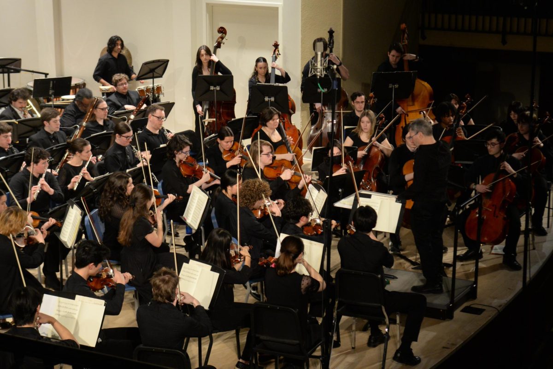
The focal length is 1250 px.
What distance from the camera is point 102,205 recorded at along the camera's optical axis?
9.39 metres

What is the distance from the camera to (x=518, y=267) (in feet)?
36.7

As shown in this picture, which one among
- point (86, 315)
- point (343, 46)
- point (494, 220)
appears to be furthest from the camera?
point (343, 46)

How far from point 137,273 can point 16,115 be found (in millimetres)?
7102

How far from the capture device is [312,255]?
8125 millimetres

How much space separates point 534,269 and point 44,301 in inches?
220

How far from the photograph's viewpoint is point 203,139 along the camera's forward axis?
1361 centimetres

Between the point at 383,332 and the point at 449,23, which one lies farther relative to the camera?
the point at 449,23

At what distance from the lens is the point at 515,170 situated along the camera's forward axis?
11.1m

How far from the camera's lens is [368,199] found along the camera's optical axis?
9.37 metres

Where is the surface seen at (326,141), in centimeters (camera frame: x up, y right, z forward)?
(52, 61, 1520)

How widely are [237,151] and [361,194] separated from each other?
12.0 ft

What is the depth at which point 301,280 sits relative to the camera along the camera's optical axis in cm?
762

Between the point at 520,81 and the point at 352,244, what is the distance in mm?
12623

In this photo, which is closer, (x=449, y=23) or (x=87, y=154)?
(x=87, y=154)

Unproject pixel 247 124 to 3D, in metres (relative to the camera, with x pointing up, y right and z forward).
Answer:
(0.67, -0.32, 13.98)

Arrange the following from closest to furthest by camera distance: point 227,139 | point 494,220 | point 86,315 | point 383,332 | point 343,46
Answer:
point 86,315
point 383,332
point 494,220
point 227,139
point 343,46

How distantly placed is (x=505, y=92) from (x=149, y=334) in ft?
48.0

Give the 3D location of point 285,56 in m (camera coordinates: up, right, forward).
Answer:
(1.97, 0.14, 19.28)

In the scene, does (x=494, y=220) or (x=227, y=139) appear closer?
(x=494, y=220)

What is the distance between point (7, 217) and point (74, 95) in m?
11.8

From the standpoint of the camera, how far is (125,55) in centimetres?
2059

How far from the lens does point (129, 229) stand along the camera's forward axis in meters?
8.63
